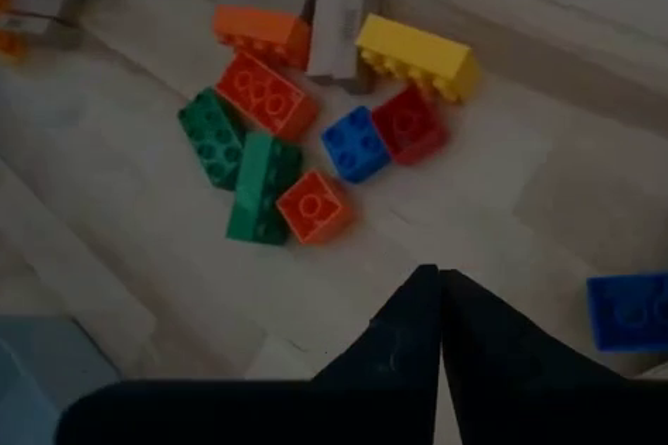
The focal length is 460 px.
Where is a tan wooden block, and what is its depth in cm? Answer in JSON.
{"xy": [42, 2], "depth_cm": 39.2}
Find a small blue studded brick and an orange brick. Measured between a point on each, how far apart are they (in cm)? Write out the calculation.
Small blue studded brick: pixel (353, 142), depth ≈ 26.2 cm
Orange brick: pixel (268, 33), depth ≈ 28.1 cm
Gap across the image ≈ 8.9 cm
Depth gap = 28.1 - 26.2 = 1.9 cm
Straight-line distance = sqrt(gap across the image^2 + depth gap^2) = sqrt(8.9^2 + 1.9^2) = 9.1 cm
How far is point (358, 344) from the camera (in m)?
0.07
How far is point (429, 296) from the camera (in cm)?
8.5
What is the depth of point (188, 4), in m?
0.35
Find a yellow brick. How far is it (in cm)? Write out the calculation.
Pixel: (405, 52)
Edge pixels: (360, 36), (477, 80)
Apparent size = sqrt((477 - 360)^2 + (80 - 36)^2) = 125 px
Physical size ≈ 7.0 cm
Distance from the camera = focal length * physical size / apparent size = 460 * 7.0 / 125 = 25.8 cm
